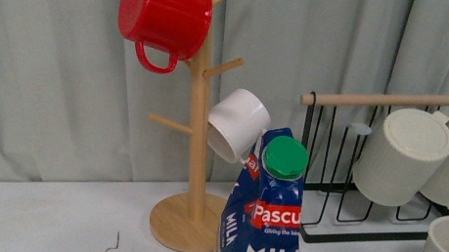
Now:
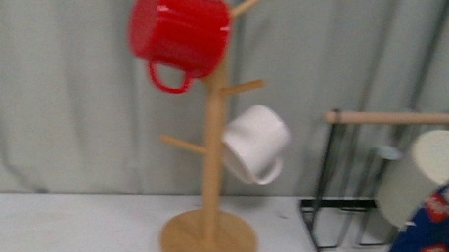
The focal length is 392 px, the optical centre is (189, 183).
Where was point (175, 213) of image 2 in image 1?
[164, 196]
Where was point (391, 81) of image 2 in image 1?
[364, 67]
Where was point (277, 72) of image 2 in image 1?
[258, 59]
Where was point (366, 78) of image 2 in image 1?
[341, 65]
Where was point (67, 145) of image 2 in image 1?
[61, 131]
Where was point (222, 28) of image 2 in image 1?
[205, 13]
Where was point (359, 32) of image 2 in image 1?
[333, 21]
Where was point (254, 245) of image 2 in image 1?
hidden
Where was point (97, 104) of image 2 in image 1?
[89, 91]
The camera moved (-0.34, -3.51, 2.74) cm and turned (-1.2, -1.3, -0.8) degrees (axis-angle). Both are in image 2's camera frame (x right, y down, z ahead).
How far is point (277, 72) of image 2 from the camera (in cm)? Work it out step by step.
Match in image 1: (258, 59)
Lens distortion: small
With the camera's turn undone = (258, 59) rotated by (1.2, 1.3, 0.8) degrees = (270, 50)
Disparity in y = 50 − 72 = -22 px
Pixels from centre = 50 − 183 = -133 px
Depth = (focal length × move down − pixels from centre × move ahead) / disparity = (392 × (-3.51) − (-133) × 2.74) / (-22) = (-1375.92 − (-364.42)) / (-22) = -1011.5 / (-22) = 46.0 cm
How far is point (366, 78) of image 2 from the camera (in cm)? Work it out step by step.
Match in image 1: (341, 65)
Lens distortion: small
With the camera's turn undone = (341, 65) rotated by (1.2, 1.3, 0.8) degrees = (354, 57)
Disparity in y = 57 − 78 = -21 px
Pixels from centre = 57 − 183 = -126 px
Depth = (focal length × move down − pixels from centre × move ahead) / disparity = (392 × (-3.51) − (-126) × 2.74) / (-21) = (-1375.92 − (-345.24)) / (-21) = -1030.68 / (-21) = 49.1 cm
